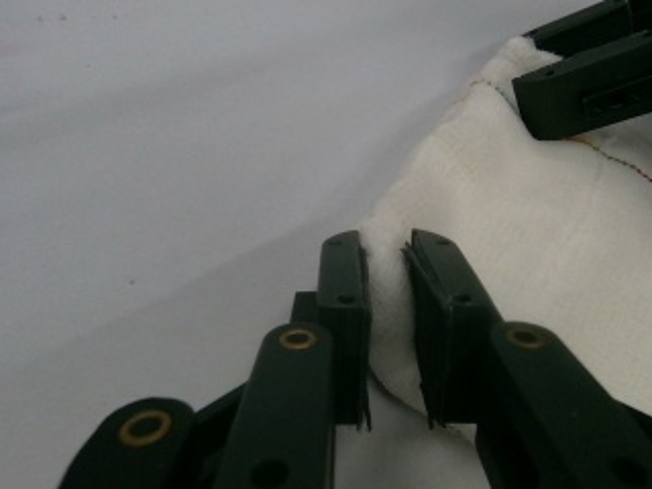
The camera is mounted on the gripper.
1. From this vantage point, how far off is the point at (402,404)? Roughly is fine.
0.09 meters
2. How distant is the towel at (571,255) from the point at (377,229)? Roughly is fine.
0.05 meters
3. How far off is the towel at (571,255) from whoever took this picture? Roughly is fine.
0.11 meters
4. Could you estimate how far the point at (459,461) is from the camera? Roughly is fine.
0.10 meters
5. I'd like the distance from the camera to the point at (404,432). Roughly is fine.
0.10 meters
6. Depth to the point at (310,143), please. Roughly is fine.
0.14 meters
